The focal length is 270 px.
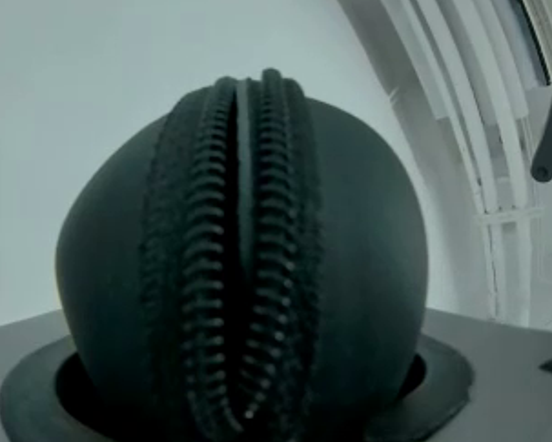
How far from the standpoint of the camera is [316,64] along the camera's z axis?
0.972 meters

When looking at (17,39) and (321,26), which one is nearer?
(17,39)

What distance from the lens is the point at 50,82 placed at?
0.375 meters

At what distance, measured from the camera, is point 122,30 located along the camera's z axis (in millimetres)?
466

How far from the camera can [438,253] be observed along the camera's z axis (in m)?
1.788

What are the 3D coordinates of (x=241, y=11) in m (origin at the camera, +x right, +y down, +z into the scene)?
(-0.099, -0.674, 0.717)

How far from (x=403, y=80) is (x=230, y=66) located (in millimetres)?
1342

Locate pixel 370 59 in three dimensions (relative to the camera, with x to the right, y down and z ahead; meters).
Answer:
(0.561, -0.883, 1.344)

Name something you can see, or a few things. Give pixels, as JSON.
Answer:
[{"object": "case", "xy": [241, 239]}]

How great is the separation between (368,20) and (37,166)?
1865 mm

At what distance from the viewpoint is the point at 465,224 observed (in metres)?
1.867

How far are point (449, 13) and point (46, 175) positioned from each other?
1774 mm

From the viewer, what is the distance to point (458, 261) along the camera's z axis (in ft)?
6.757

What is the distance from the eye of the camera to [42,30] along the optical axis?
34.4cm

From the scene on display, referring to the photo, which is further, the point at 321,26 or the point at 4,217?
the point at 321,26

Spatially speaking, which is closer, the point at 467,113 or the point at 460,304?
the point at 467,113

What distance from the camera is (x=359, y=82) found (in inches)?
47.68

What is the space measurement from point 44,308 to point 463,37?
1.908 meters
